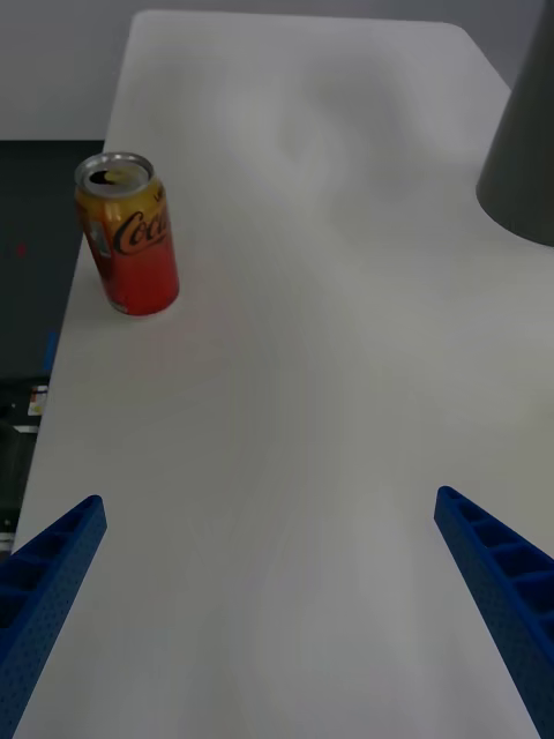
distance from camera to point [209, 184]: 51.0 centimetres
nearer of the can located at [128, 232] and point [418, 154]: the can located at [128, 232]
deeper object, point [403, 271] vs point [171, 71]: point [171, 71]
distance from point [209, 184] to the can located at [128, 232]: 22.8 centimetres
point [465, 455] camera distance: 34.9 centimetres
point [253, 54] z distance from camera: 72.2 centimetres
point [28, 210] camera depth: 158.5 centimetres
